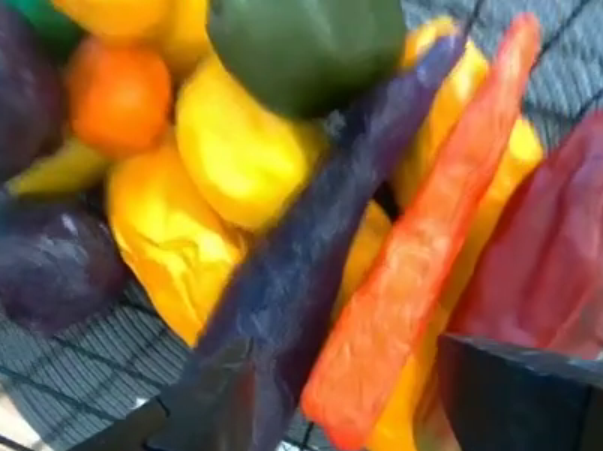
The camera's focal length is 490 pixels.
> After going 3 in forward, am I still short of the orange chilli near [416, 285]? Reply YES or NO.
NO
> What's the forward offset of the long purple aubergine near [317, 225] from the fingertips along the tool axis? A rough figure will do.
The long purple aubergine near [317, 225] is 5 cm ahead.
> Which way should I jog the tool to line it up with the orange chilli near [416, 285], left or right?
Confirmed: right.
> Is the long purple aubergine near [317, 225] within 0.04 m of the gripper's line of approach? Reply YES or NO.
YES
